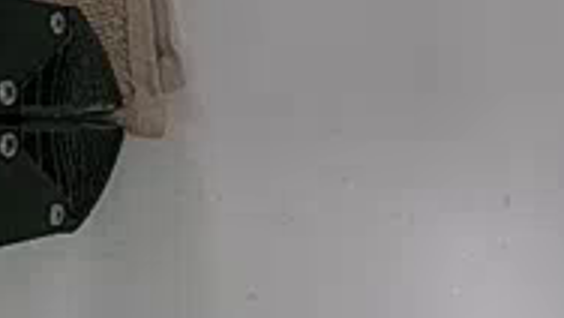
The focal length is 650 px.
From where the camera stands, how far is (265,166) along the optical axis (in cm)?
23.8

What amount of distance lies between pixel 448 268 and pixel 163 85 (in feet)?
0.428

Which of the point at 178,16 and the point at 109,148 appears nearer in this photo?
the point at 109,148

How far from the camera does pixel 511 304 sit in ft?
0.865

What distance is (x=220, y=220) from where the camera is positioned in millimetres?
230

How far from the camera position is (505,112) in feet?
0.913

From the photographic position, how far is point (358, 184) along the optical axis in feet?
0.819

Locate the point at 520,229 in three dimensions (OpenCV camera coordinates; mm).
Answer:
(102, 30, 271)

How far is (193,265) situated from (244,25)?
8.9cm

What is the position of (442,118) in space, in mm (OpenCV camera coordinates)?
(67, -17, 267)

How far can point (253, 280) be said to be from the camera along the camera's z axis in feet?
0.756

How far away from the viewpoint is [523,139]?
0.279 meters

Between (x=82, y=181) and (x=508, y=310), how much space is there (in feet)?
0.574

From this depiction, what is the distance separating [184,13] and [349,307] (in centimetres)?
12.3

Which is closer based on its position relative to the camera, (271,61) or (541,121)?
(271,61)

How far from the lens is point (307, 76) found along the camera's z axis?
0.250m

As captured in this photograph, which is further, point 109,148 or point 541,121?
point 541,121

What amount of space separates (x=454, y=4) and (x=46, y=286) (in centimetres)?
19.5

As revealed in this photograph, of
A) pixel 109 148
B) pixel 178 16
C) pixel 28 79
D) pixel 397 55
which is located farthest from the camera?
pixel 397 55

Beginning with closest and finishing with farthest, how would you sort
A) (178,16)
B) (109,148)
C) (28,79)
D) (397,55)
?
(28,79), (109,148), (178,16), (397,55)

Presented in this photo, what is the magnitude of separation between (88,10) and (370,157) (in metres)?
0.115

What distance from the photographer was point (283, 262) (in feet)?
0.770

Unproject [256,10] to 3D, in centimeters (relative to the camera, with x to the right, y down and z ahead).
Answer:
(-0.9, -5.7, 24.7)
